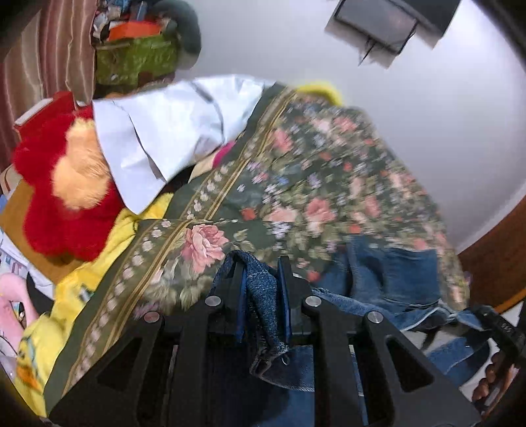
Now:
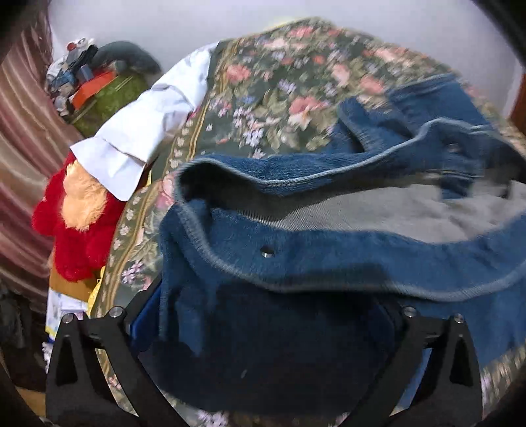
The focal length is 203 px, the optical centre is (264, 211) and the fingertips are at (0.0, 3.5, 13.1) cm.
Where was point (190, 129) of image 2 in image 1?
[223, 178]
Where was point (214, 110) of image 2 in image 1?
[250, 172]
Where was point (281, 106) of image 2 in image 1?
[303, 199]
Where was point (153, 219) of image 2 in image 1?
[175, 267]
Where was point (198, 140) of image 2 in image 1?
[227, 195]
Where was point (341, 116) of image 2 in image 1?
[349, 253]
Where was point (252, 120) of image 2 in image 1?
[277, 202]
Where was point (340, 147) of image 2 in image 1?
[338, 274]
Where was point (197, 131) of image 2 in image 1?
[229, 185]
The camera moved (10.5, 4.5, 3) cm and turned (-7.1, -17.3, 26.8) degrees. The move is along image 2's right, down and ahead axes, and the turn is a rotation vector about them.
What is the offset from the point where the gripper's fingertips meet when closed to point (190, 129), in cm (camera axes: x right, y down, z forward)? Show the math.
Same point in image 1: (223, 178)
Lens distortion: too large to triangulate
Depth ≈ 25.8 cm
Right of the camera ≈ -10.6 cm
Down from the camera ≈ -11.7 cm
From the fingertips = (right, down, depth) - fingertips = (-10.6, -11.7, 25.8) - (0.0, 3.5, 13.1) = (-10.6, -15.2, 12.7) cm
Between the fingers? no
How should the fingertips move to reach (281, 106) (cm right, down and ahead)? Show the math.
Same point in image 1: (303, 199)
Lens distortion: large, but it mostly cancels out here
With the camera's turn undone = (303, 199) rotated by (7.1, 17.3, -26.8) degrees = (354, 138)
Parallax in x = 354 - 281 = 73 px
Pixels from centre = 354 - 264 = 90 px
Depth = (focal length × move right - pixels from centre × move ahead) / parallax = (203 × 10.5 - 90 × 3) / 73 = (2131.5 - 270) / 73 = 1861.5 / 73 = 25.5 cm
Right of the camera ≈ 2.5 cm
Down from the camera ≈ -14.8 cm
From the fingertips = (right, down, depth) - fingertips = (2.5, -14.8, 25.5) - (0.0, 3.5, 13.1) = (2.5, -18.3, 12.4) cm
Between the fingers? no
